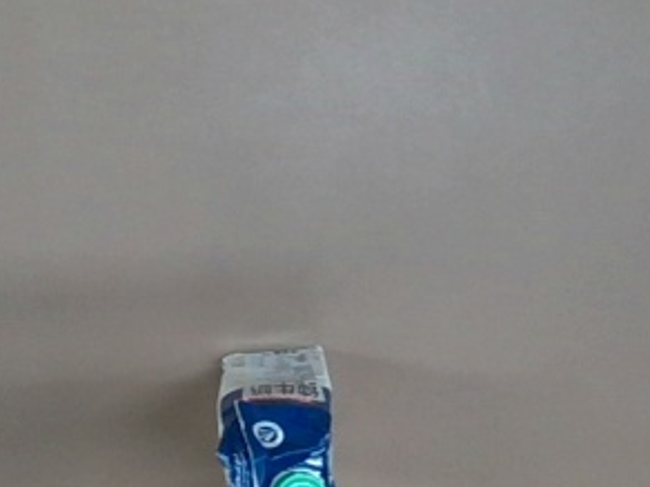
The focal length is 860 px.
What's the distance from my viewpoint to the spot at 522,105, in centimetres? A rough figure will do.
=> Estimated at 65 cm.
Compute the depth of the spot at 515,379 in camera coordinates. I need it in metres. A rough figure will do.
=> It's 0.67 m away.
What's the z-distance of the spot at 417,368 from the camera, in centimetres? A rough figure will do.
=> It's 66 cm away.
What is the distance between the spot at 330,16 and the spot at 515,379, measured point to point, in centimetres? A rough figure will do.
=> Roughly 31 cm.
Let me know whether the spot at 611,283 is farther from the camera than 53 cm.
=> Yes
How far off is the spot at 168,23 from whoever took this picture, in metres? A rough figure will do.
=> Estimated at 0.62 m.
